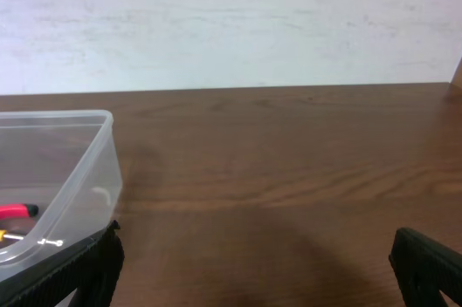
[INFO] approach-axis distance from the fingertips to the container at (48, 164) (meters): 0.224
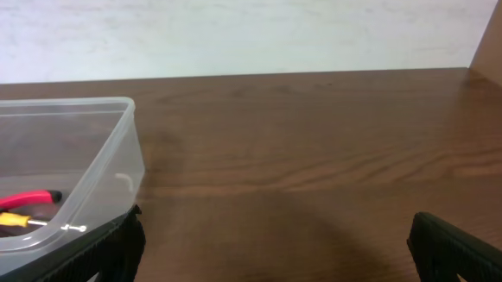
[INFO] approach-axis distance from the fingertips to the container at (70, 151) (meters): 0.225
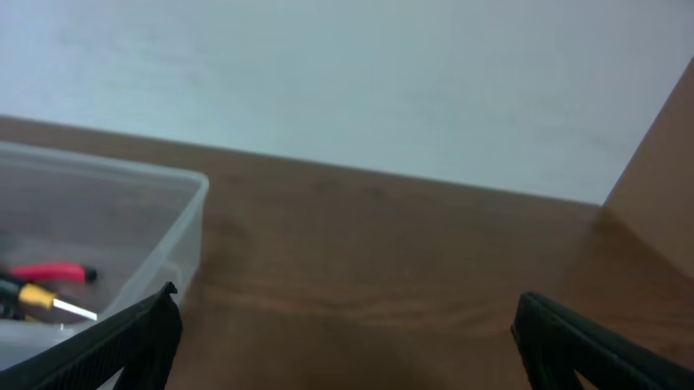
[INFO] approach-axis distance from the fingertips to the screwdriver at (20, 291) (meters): 0.144
